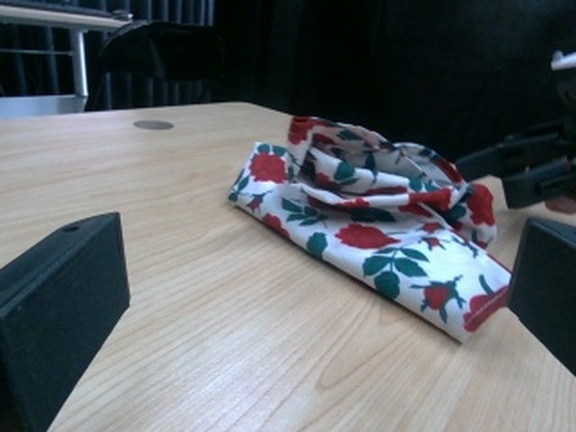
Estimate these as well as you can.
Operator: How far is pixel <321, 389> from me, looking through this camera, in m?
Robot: ~0.163 m
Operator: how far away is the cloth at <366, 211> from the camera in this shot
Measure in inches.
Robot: ~10.4 in
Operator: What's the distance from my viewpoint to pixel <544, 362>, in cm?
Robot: ~19.5 cm
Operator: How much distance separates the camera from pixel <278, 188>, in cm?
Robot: ~28.6 cm
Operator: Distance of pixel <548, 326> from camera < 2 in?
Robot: No
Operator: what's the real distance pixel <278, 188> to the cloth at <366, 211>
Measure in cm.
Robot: ~6.6 cm
